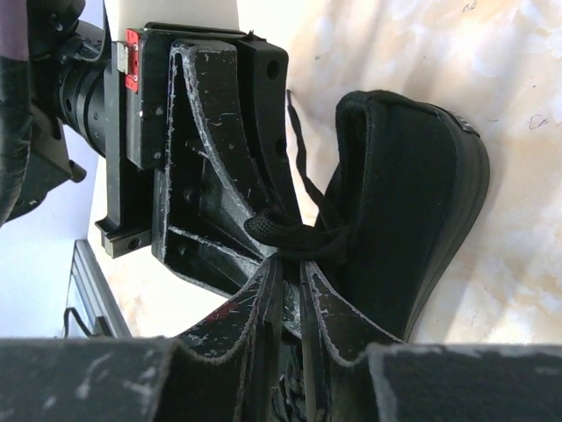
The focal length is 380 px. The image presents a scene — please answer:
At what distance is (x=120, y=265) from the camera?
1.823 feet

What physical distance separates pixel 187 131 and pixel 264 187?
37 mm

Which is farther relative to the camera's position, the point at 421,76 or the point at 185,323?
the point at 185,323

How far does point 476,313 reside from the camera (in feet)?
0.56

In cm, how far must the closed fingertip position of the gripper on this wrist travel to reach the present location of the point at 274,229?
1.5

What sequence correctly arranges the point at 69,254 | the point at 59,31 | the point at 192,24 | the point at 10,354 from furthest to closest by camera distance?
the point at 69,254
the point at 59,31
the point at 192,24
the point at 10,354

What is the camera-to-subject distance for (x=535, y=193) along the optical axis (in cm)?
15.1

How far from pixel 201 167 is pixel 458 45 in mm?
134

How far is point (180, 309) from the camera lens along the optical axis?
15.99 inches

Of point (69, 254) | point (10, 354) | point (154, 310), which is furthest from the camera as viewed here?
point (69, 254)

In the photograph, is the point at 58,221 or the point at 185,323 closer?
the point at 185,323

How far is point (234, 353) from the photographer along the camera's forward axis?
2.41 inches

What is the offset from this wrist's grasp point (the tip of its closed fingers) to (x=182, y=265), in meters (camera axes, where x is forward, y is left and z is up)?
(0.030, 0.049, -0.004)

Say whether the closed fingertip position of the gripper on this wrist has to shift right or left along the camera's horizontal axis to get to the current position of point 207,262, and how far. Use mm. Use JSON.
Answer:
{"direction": "left", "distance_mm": 37}

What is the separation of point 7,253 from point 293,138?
67.1 centimetres

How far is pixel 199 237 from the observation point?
0.17 meters

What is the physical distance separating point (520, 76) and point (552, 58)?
1.3 cm

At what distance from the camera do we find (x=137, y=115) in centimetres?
13.9

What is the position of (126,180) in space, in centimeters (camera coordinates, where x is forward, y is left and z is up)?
(16.2, 6.4, 1.3)

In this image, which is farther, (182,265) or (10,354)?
(182,265)

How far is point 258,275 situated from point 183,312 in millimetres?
305

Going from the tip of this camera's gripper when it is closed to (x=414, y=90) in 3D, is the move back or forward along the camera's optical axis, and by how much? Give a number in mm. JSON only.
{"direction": "forward", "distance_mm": 46}

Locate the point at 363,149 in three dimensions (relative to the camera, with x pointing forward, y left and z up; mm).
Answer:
(138, -31, 22)

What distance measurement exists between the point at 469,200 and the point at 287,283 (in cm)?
8.3

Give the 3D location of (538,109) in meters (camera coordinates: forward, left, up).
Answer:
(0.151, -0.106, 0.042)

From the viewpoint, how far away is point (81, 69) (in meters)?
0.18

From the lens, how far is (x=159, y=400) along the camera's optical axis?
33mm
